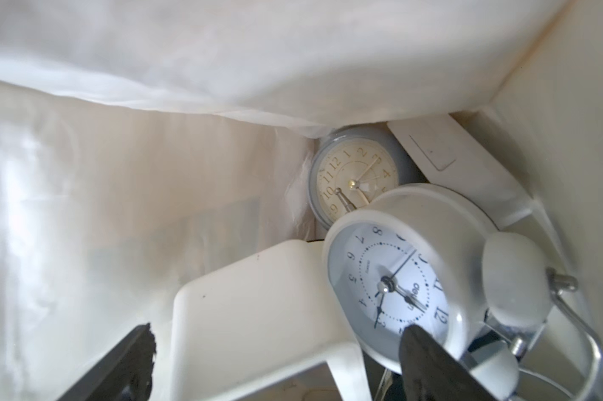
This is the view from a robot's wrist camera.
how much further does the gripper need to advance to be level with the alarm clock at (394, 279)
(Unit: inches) 1.8 inches
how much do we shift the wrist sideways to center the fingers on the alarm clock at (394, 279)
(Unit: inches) Right: 2.3 inches
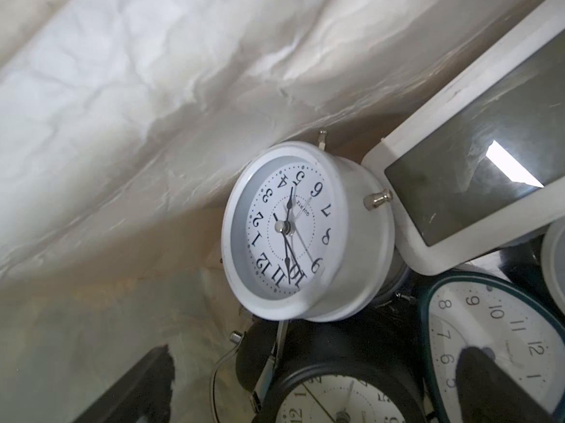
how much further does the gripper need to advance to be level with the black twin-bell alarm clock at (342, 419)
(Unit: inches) 1.3 inches
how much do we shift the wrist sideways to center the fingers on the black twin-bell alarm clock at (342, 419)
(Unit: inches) Right: 0.5 inches
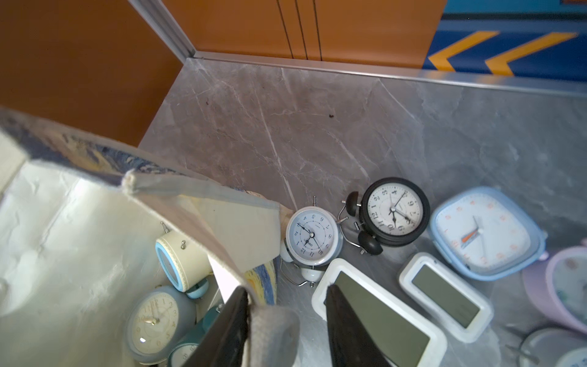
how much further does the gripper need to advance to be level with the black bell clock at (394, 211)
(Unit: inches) 6.7 inches
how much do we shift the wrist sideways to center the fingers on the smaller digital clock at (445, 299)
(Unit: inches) Right: 7.3 inches
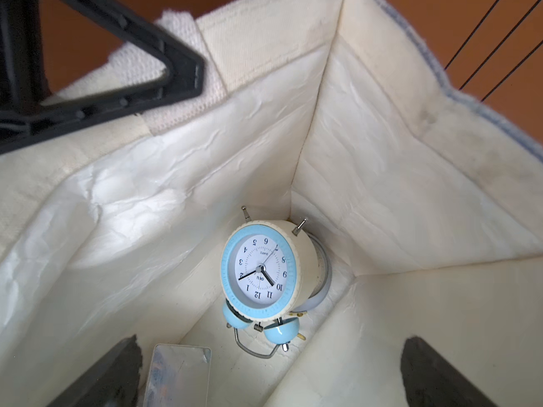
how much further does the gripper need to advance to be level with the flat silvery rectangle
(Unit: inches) 3.9 inches
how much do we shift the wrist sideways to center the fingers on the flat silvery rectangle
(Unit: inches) Left: 3.6 inches
